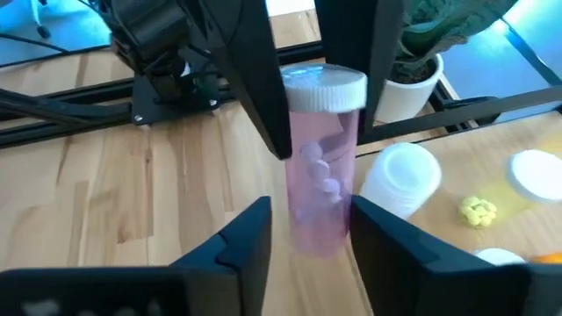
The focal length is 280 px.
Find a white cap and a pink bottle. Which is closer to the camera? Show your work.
White cap: pixel (533, 175), depth ~ 13.7 cm
Pink bottle: pixel (325, 87), depth ~ 8.0 cm
Depths: 8.0 < 13.7
Closer: pink bottle
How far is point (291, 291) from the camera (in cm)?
30.7
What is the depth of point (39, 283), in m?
0.035
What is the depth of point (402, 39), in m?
0.292
